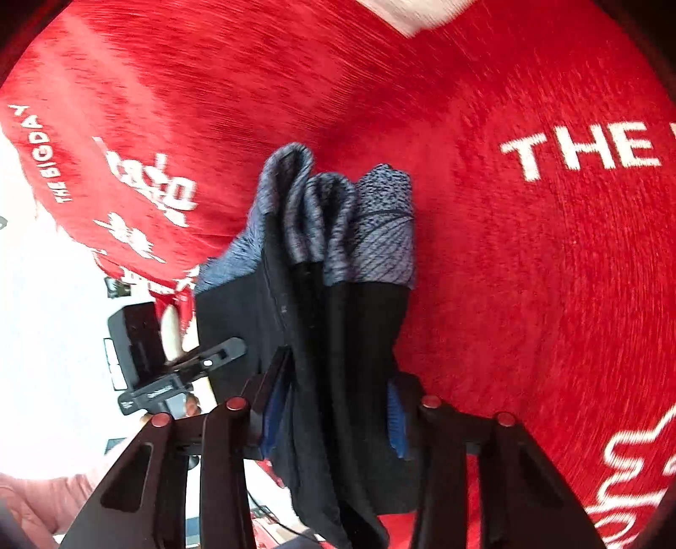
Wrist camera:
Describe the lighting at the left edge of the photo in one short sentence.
The left edge is very bright and overexposed.

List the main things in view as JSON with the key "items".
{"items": ["red fabric with white lettering", "black and grey-blue cloth item", "black gripper jaws", "black device on the left"]}

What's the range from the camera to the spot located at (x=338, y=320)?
The spot located at (x=338, y=320) sits about 4.2 inches away.

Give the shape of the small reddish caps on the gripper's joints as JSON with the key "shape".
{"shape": "round"}

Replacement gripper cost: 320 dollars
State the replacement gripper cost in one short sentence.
The replacement gripper costs 320 dollars.

